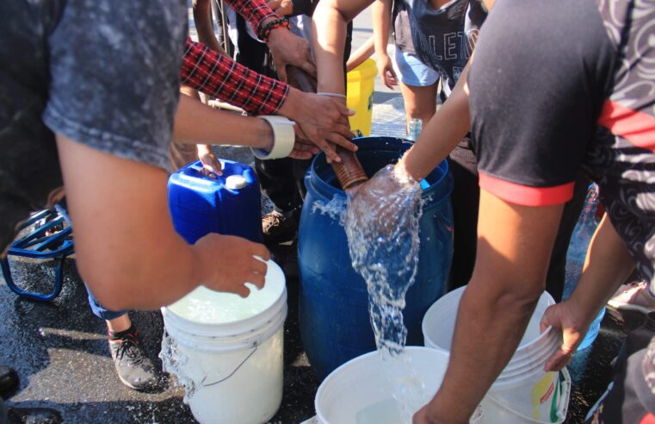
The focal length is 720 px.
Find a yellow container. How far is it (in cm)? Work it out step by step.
Position in the image: (361, 96)
Edge pixels: (361, 134), (364, 60)
Apparent size = √((364 - 361)² + (134 - 60)²) = 74 px
Physical size ≈ 35.2 cm
Distance = focal length · physical size / apparent size = 720 · 35.2 / 74 = 342.5 cm
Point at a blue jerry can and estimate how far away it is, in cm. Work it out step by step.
Position in the image: (216, 202)
Edge pixels: (169, 197), (261, 206)
Apparent size = √((261 - 169)² + (206 - 197)²) = 92 px
Physical size ≈ 32.8 cm
Distance = focal length · physical size / apparent size = 720 · 32.8 / 92 = 256.7 cm
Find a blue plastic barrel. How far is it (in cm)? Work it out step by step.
Position in the image: (336, 270)
Edge pixels: (318, 377), (410, 142)
Apparent size = √((410 - 318)² + (377 - 142)²) = 252 px
Physical size ≈ 73.8 cm
Distance = focal length · physical size / apparent size = 720 · 73.8 / 252 = 210.9 cm
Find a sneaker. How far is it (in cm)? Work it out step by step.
Position in the image: (132, 360)
Edge pixels: (118, 333), (145, 388)
Apparent size = √((145 - 118)² + (388 - 333)²) = 61 px
Physical size ≈ 20.4 cm
Distance = focal length · physical size / apparent size = 720 · 20.4 / 61 = 240.8 cm
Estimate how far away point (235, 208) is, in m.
2.55
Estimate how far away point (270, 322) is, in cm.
208.2
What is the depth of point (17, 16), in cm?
119.4
